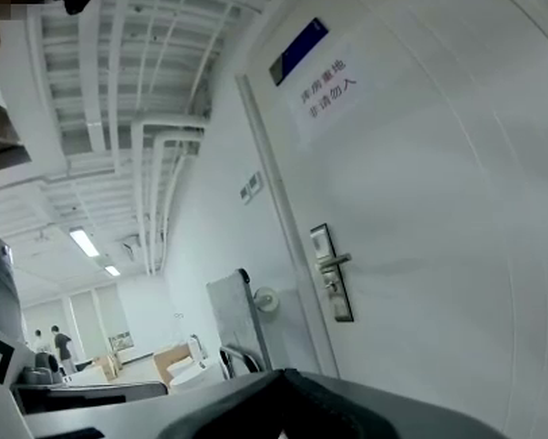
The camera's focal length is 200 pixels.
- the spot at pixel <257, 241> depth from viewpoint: 3 ft
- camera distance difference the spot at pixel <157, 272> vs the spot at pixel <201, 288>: 10 ft
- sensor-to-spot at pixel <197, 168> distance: 5 ft
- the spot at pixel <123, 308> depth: 15 ft
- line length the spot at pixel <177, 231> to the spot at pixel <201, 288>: 3 ft
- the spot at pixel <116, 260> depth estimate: 12 ft
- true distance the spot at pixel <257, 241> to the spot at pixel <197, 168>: 3 ft
